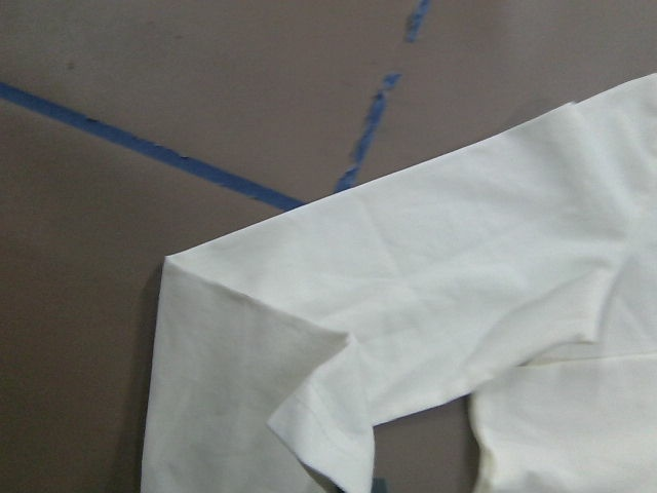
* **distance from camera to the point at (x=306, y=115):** 32.1 cm
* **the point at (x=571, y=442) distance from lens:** 28.4 cm
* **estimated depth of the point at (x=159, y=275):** 28.4 cm
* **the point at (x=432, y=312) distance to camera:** 29.6 cm
